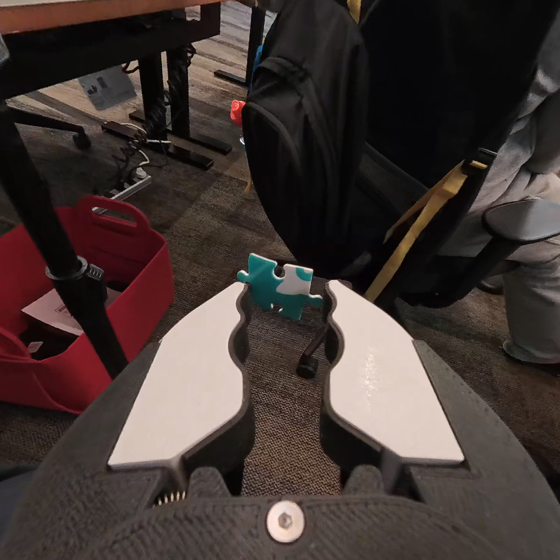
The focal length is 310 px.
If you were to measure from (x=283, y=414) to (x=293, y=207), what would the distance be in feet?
1.905

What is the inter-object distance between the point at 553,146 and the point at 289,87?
0.468 metres

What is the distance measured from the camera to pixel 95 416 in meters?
0.071

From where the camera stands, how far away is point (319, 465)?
29.99 inches

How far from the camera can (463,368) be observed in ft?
3.477

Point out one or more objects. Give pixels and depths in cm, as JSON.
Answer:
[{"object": "red tote basket", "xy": [39, 294], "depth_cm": 85.5}, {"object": "seated person", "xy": [546, 254], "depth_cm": 68.1}, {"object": "black pole", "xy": [39, 214], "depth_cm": 25.4}, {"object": "black backpack", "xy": [304, 133], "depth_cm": 44.3}]

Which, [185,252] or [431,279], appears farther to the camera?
[185,252]

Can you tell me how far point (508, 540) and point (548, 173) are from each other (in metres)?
0.806

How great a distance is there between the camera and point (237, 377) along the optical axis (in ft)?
0.264

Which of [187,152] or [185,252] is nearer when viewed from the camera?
[185,252]

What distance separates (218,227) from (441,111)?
98.8 cm

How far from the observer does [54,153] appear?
4.698 feet

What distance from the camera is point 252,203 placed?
1.473 meters

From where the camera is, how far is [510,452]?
0.060m

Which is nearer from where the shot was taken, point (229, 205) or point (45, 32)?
point (45, 32)

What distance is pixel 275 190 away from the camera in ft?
1.831

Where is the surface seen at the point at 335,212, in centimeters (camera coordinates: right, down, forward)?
(8.8, -10.5, 49.6)

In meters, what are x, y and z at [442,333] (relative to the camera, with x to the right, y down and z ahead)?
(0.617, 0.203, 1.153)
